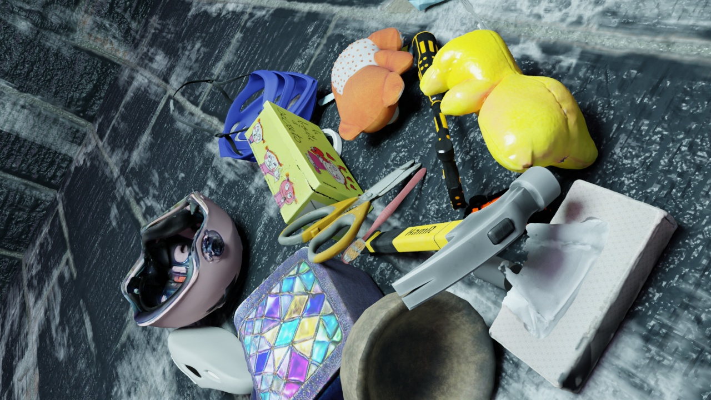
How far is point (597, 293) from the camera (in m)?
0.442
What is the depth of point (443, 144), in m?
0.652
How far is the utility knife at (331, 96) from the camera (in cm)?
87.0
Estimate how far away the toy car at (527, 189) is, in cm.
55.3
